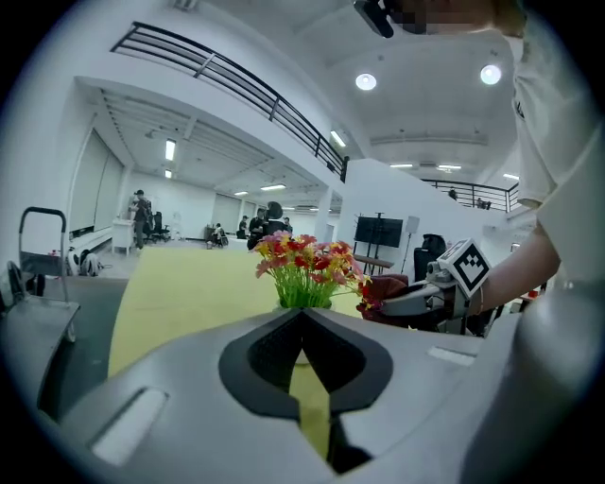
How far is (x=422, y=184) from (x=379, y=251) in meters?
2.258

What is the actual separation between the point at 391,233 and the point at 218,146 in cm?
461.0

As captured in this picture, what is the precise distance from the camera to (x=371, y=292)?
0.230 meters

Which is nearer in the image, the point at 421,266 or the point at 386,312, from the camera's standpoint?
the point at 386,312

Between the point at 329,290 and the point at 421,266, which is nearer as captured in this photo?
the point at 329,290

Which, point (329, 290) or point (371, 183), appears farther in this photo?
point (371, 183)

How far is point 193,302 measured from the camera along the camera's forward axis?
26.0 cm

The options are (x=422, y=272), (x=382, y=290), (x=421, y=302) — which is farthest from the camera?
(x=422, y=272)

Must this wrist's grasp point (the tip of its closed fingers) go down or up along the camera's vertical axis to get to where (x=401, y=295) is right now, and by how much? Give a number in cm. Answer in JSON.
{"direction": "down", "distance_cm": 4.4}

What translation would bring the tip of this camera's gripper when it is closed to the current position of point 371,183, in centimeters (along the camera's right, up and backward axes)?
(213.8, 175.1, -384.1)

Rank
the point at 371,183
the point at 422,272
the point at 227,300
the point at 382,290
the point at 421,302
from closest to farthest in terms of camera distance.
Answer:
1. the point at 421,302
2. the point at 382,290
3. the point at 227,300
4. the point at 422,272
5. the point at 371,183

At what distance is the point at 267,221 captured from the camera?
4.699 ft

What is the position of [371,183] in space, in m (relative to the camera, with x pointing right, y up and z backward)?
(2.124, 1.703, -3.969)

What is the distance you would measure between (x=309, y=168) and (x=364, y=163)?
7.675 feet

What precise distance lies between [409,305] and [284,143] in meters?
2.994

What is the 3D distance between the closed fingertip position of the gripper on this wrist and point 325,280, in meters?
0.086

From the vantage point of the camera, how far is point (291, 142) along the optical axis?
2521 millimetres

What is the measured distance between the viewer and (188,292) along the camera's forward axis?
296 millimetres

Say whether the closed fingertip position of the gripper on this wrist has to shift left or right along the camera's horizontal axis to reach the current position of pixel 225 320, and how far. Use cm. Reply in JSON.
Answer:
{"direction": "left", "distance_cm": 15.7}

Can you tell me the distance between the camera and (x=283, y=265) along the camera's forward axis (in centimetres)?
18.3

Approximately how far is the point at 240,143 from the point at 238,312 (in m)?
3.314

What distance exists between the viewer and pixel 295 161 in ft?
9.010

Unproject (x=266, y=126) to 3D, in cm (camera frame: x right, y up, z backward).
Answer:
(-60.7, 194.2, -203.8)

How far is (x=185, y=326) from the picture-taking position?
0.602ft

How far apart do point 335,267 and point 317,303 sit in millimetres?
59

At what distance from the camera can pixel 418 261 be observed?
134.0 centimetres

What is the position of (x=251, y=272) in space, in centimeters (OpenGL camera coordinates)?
(-20.7, -13.9, -56.8)
